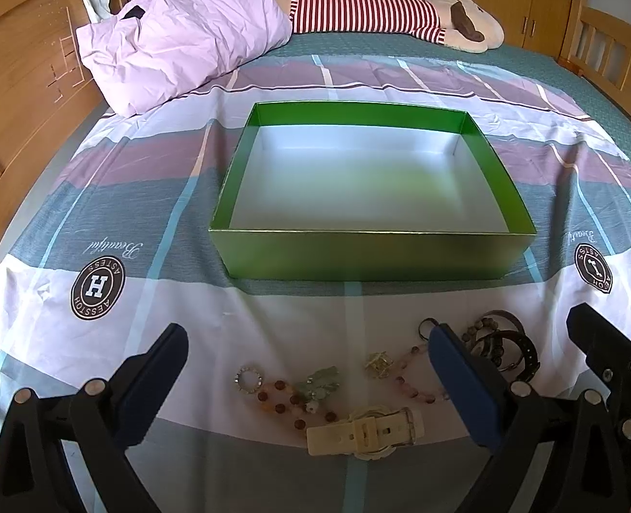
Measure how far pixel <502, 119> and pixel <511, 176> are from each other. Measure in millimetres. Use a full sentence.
The segment joining pixel <502, 119> and pixel <511, 176> has a length of 195 mm.

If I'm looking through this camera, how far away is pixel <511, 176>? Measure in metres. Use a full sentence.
Measured from the camera, pixel <511, 176> is 0.351 m away.

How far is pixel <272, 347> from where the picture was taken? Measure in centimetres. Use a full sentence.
From the lens, pixel <272, 347> is about 23.4 cm away.

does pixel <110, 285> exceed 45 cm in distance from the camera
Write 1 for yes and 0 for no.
0

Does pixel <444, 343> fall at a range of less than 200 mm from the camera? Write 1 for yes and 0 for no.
1

